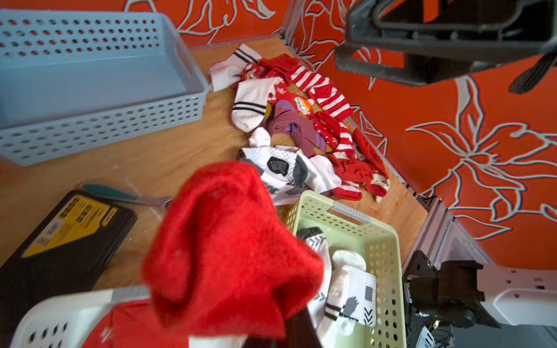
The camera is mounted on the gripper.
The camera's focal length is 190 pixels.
Input: What's the camera's distance to the spot at pixel (309, 50)? I need it in mm.
Output: 706mm
Input: Let me check the distance from the spot at pixel (151, 187) to the spot at pixel (313, 56). I need it in mm.
Output: 648mm
Input: Depth check: which is nearer the camera, the spot at pixel (334, 296) or the spot at pixel (313, 56)?
Output: the spot at pixel (334, 296)
Input: What is the depth value of the spot at pixel (151, 187)? I need it in mm.
Output: 332mm
